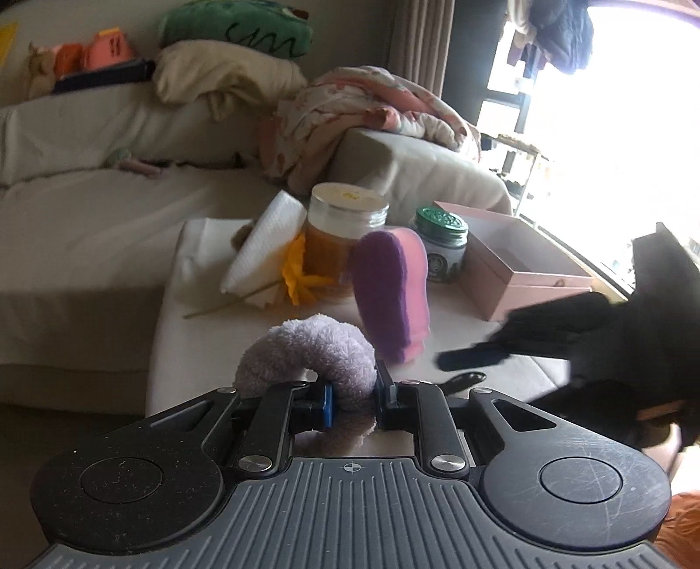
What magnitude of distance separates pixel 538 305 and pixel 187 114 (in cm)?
97.1

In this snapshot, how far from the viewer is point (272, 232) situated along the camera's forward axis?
0.862ft

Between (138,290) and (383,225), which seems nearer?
(383,225)

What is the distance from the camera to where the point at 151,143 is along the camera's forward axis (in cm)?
76.6

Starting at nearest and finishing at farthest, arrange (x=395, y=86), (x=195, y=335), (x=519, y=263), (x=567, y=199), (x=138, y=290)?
(x=195, y=335), (x=138, y=290), (x=519, y=263), (x=395, y=86), (x=567, y=199)

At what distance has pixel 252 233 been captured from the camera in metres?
0.257

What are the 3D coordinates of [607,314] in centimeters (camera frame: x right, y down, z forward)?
(17.7, 1.8, 17.7)

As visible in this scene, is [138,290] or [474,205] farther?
[474,205]

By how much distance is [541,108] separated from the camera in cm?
207.7

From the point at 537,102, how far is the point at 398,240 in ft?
9.304

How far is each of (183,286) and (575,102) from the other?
2.803 meters

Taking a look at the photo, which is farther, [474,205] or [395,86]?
[395,86]

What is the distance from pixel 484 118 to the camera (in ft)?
8.802

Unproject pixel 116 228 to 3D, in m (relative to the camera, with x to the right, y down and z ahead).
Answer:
(-0.426, -0.110, 0.476)

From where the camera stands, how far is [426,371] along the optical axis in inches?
10.66

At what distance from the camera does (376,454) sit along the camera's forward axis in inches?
7.75

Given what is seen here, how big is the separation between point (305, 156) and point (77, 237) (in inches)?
20.08

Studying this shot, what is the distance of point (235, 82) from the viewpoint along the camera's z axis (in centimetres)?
73.5

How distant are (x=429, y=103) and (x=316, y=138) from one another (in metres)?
0.263

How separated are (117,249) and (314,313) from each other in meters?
0.387

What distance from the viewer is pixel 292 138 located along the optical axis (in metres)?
0.702

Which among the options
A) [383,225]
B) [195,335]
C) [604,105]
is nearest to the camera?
[195,335]

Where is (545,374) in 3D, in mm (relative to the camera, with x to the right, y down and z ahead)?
(204, 90, 294)
